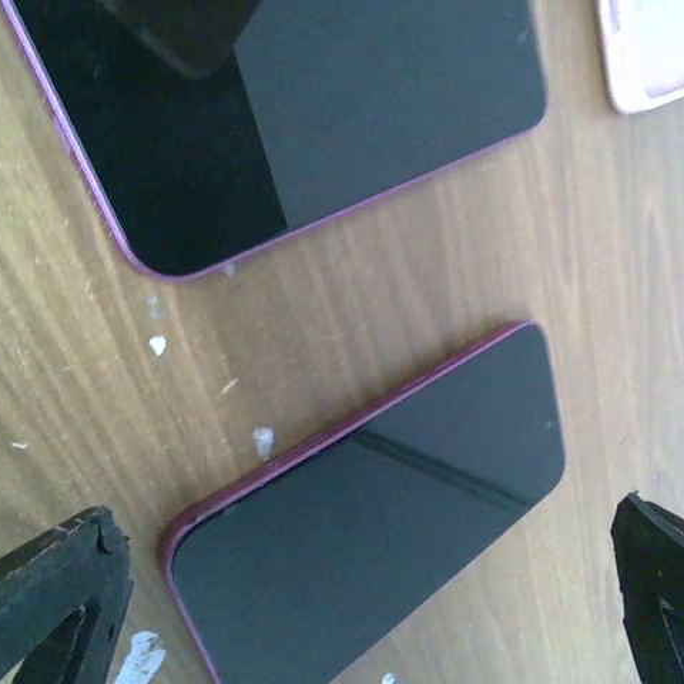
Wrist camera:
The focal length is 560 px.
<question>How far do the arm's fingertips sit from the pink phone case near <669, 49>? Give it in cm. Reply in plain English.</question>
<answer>It's 25.8 cm.</answer>
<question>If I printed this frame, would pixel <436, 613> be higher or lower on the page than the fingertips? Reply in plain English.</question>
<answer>Pixel <436, 613> is lower in the frame.</answer>
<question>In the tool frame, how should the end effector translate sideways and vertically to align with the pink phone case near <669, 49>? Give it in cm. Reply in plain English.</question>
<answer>Move the gripper 13.2 cm to the right and 8.1 cm up.</answer>
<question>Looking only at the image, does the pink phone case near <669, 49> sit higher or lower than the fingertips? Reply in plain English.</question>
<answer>In the image, the pink phone case near <669, 49> appears higher than the fingertips.</answer>
